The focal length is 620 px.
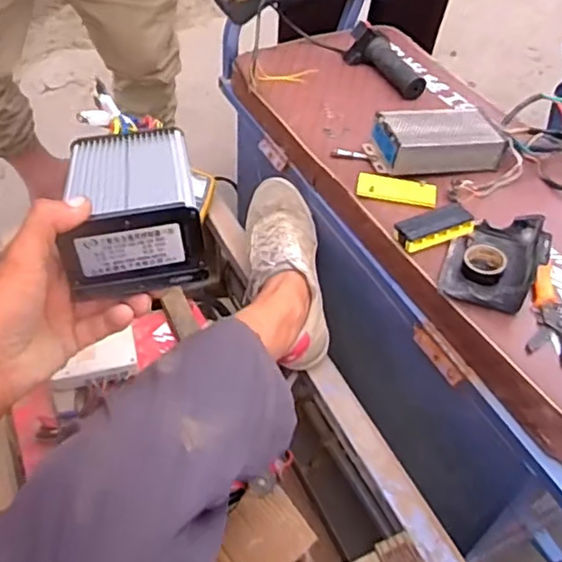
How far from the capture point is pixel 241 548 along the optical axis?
0.655 meters

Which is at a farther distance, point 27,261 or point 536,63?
point 536,63

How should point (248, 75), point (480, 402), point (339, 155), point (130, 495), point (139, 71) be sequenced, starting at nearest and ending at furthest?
point (130, 495)
point (480, 402)
point (339, 155)
point (248, 75)
point (139, 71)

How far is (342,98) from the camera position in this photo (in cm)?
90.4

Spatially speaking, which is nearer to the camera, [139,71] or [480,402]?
[480,402]

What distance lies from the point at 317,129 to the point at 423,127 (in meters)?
0.145

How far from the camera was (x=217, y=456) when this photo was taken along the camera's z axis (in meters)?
0.464

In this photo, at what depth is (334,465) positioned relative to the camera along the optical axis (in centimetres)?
96.7

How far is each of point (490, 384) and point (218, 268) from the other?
26.04 inches

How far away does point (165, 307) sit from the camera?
907 mm

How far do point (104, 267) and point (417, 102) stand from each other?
0.649 meters

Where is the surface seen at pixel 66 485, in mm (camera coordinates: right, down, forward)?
(-125, 120, 355)

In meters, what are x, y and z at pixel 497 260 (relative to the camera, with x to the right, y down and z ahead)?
(0.230, -0.022, 0.656)

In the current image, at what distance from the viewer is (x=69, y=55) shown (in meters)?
2.022

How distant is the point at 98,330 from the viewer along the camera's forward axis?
432mm

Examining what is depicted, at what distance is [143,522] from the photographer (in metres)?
0.366

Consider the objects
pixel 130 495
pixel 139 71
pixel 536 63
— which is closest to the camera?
pixel 130 495

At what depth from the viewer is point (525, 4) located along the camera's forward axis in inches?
87.19

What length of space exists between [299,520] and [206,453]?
25.1 cm

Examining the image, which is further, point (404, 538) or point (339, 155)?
point (339, 155)

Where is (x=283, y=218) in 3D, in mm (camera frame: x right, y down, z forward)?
(4, -85, 845)

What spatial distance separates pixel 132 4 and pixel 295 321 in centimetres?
72.1

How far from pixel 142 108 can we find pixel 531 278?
101.6 cm
